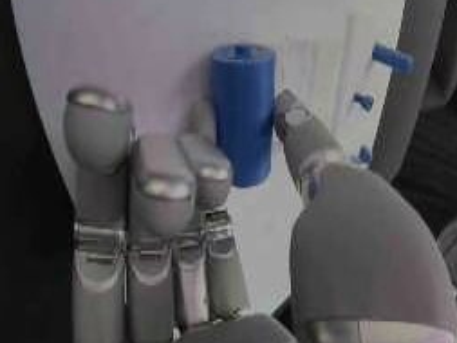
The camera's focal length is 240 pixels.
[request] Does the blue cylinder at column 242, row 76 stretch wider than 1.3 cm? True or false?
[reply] True.
